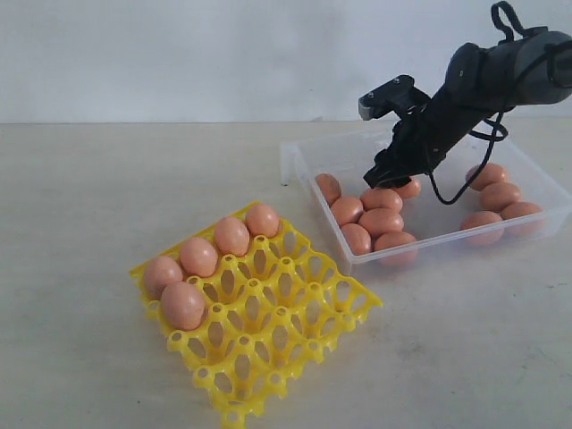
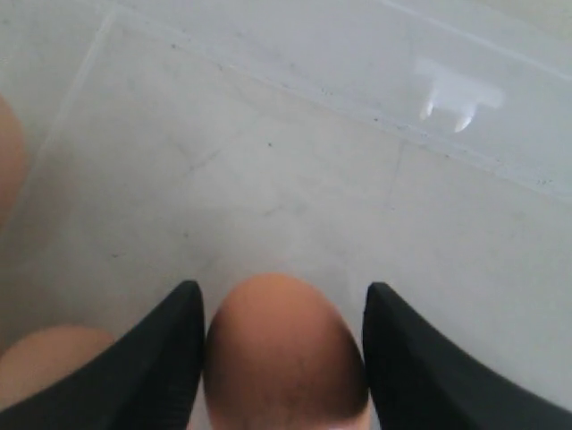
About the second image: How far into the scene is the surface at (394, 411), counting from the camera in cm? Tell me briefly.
It's about 9.3 cm away.
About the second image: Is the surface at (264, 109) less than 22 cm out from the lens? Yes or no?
yes
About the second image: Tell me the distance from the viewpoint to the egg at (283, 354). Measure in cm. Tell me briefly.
Estimated at 10.2 cm.
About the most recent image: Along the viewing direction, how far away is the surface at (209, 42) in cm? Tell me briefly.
About 16.2 cm.
